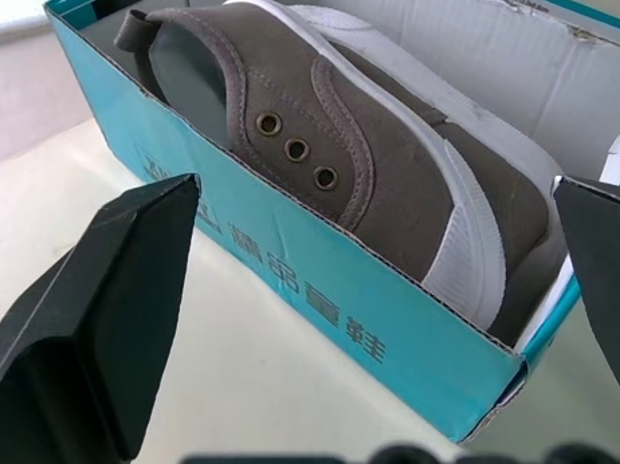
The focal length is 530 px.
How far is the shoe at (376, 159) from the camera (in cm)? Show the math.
Real span ≈ 12.1 cm
Edges: (164, 11), (504, 248)
Span in pixels = √((504 - 164)² + (248 - 11)²) = 414 px
Depth = focal length · real span / span in pixels = 530 · 12.1 / 414 = 15.5 cm
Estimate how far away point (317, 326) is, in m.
0.17
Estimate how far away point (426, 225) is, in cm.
14.4
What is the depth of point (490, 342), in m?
0.10
